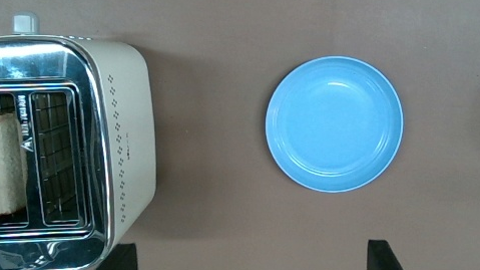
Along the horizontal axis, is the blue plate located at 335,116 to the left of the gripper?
No.
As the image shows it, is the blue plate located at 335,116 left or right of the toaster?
Right.
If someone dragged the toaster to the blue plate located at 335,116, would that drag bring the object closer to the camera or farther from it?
Farther.
